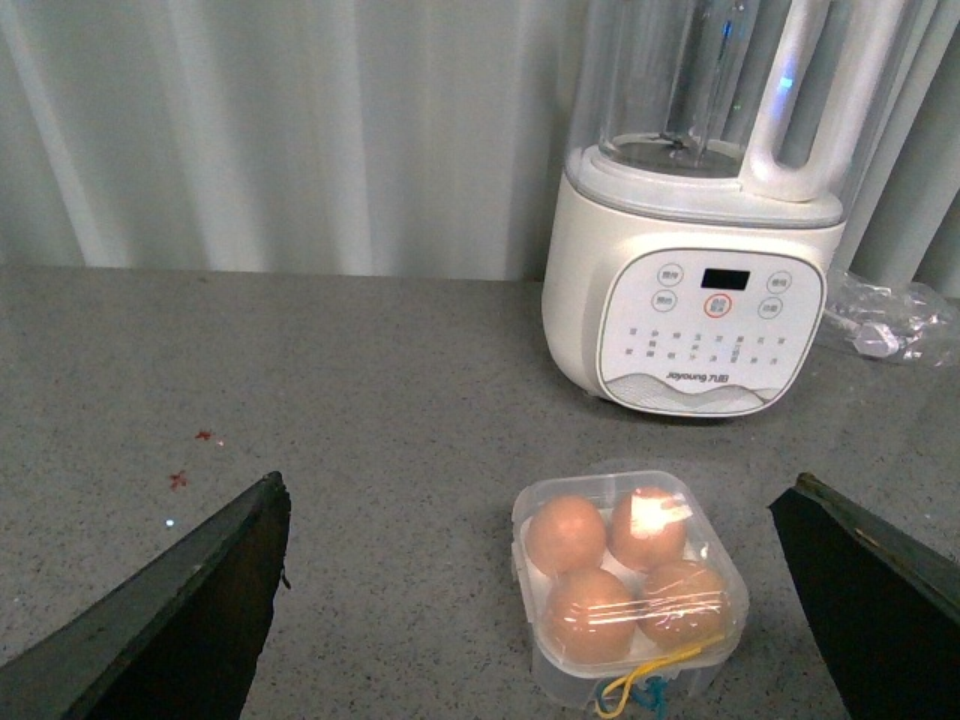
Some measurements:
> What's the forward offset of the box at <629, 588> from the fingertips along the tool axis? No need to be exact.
Approximately 12 cm.
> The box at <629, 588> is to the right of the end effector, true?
Yes
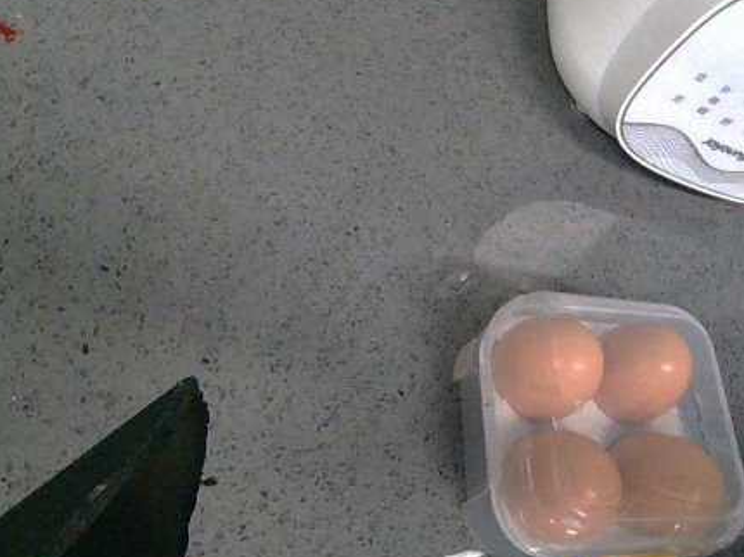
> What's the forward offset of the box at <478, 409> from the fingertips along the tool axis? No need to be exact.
Approximately 13 cm.
